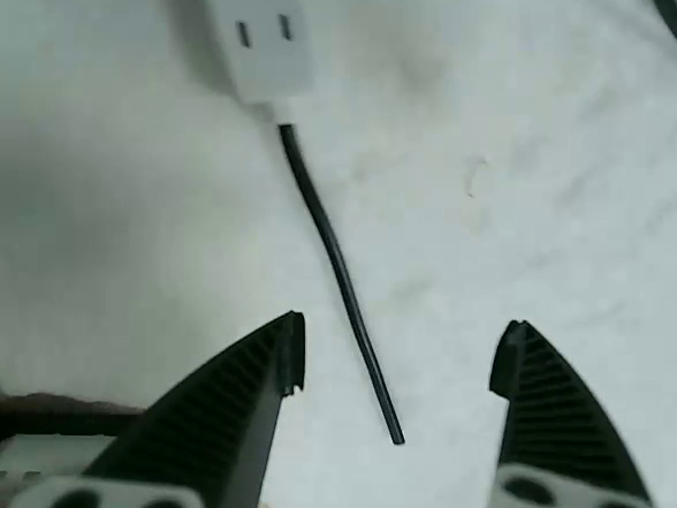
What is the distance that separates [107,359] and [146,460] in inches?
5.07

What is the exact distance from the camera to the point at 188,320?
195 mm

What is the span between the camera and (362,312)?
202mm

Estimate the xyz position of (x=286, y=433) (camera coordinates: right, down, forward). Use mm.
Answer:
(-21, 73, 213)

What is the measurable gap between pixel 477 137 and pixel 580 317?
0.09 meters

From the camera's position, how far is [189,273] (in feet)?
0.62

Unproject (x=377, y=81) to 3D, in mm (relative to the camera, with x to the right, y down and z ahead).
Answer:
(13, -59, 179)

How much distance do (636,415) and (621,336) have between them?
1.60 inches

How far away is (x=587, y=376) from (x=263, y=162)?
160 millimetres

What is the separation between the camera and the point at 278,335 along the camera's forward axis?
12.0cm

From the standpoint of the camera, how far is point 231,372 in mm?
104

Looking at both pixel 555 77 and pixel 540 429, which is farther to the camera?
pixel 555 77

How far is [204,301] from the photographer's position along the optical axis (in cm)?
19.4

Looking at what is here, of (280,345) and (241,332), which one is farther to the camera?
(241,332)

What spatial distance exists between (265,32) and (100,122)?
62 mm

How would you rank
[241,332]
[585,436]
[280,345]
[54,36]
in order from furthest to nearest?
[241,332], [54,36], [280,345], [585,436]

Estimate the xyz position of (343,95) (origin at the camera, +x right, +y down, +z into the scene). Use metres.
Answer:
(0.002, -0.054, 0.179)

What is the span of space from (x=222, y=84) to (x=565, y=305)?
0.15m

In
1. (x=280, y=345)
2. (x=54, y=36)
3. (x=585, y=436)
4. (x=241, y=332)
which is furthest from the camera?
(x=241, y=332)

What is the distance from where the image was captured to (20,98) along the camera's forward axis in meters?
0.17

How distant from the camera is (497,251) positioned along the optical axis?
0.20 meters

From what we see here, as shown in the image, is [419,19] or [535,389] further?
[419,19]

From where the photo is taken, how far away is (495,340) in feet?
0.70
